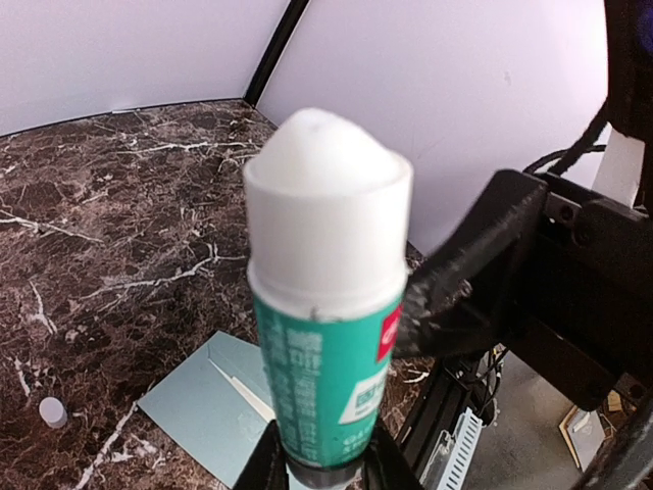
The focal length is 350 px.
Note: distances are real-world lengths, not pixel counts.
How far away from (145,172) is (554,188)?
530 millimetres

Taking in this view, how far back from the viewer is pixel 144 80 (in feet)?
1.926

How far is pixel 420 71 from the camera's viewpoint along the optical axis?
64.9 centimetres

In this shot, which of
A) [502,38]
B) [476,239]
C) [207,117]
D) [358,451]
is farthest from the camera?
[207,117]

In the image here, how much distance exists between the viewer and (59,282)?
1.028 ft

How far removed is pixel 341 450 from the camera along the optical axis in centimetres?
6.7

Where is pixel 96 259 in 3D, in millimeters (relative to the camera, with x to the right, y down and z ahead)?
(-261, 16, 356)

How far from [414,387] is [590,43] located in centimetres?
68.8

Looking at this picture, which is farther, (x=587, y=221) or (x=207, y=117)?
(x=207, y=117)

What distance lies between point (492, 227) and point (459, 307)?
39 millimetres

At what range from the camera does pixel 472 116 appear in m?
0.627

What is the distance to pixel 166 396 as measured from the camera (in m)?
0.299

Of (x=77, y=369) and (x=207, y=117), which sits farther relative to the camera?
(x=207, y=117)

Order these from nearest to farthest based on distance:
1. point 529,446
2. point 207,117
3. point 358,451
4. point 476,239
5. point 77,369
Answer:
point 358,451 < point 476,239 < point 77,369 < point 529,446 < point 207,117

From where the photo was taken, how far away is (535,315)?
11.6 cm

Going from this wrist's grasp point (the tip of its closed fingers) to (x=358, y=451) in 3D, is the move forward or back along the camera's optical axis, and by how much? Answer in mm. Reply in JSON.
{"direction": "back", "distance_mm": 21}

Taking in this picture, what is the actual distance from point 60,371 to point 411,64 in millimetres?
777

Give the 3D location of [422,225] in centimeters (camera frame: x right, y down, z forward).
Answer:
(23.9, -4.9, 77.3)

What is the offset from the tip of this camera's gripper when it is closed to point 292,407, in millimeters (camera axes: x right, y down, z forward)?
(-7, -26, -35)

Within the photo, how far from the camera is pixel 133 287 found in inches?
14.20

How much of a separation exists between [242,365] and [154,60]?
1.922 ft

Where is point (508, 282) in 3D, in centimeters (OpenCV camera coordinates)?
(6.9, 1.3, 11.4)

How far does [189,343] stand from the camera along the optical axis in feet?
1.160

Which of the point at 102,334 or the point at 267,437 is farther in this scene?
the point at 102,334

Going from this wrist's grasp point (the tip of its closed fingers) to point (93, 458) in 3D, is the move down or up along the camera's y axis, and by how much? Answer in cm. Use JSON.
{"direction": "down", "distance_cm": 13.2}

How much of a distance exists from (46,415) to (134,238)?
0.249 metres

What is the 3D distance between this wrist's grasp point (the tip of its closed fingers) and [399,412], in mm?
379
